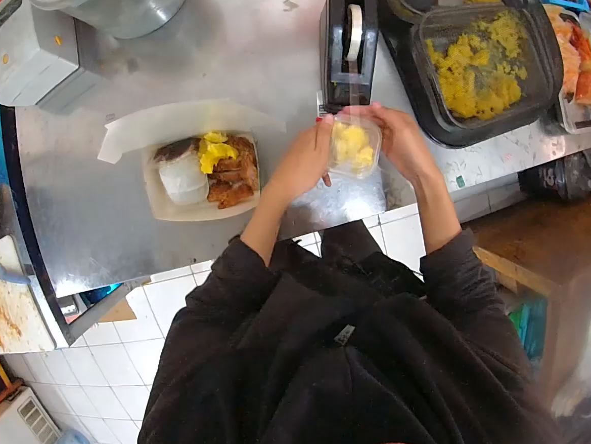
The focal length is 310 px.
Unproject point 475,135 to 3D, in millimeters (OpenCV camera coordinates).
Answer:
(307, -147, 456)

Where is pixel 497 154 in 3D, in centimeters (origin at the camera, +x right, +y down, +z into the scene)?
(39.0, -12.7, 50.1)

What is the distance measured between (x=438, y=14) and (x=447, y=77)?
12.0cm

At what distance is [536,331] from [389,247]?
83.6 cm

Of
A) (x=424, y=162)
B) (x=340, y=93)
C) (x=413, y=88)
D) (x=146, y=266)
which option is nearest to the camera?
(x=424, y=162)

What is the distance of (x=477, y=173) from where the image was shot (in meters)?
0.50

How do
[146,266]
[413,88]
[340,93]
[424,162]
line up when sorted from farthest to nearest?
[146,266] → [413,88] → [340,93] → [424,162]

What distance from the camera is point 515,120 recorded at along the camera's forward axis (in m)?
0.44

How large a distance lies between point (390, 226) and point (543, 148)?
35.76 inches

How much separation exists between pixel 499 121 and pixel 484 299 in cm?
31.1

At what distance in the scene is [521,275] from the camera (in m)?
0.78

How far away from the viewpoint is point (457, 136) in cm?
46.4

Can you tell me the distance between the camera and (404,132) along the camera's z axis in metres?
0.36

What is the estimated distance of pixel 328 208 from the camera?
0.52 metres

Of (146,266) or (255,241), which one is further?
(146,266)

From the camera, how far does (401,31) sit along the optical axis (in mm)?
438

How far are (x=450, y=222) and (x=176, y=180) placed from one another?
0.40 meters

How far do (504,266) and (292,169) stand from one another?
85.5 cm

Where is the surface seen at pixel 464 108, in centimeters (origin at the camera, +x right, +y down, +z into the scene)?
(28.7, -19.3, 45.1)

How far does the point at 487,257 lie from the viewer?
0.94 metres

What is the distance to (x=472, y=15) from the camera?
0.42 metres

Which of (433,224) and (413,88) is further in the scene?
(413,88)
